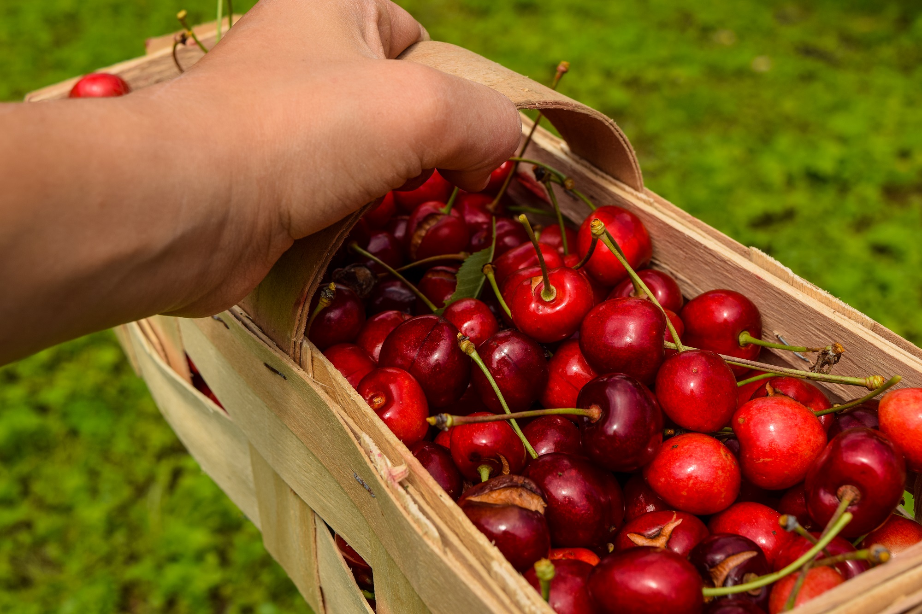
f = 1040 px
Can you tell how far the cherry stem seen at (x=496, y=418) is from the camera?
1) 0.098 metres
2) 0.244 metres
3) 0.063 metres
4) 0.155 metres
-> 2
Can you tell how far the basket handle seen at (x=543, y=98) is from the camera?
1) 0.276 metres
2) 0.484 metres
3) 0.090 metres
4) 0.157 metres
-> 1
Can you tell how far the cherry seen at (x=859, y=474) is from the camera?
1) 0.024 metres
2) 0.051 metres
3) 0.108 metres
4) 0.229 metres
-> 4
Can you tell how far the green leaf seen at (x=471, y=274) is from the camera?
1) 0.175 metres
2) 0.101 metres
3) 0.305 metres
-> 3
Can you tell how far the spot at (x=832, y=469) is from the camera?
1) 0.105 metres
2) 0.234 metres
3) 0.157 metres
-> 2
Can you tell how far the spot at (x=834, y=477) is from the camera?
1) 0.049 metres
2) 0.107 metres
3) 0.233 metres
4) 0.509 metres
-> 3
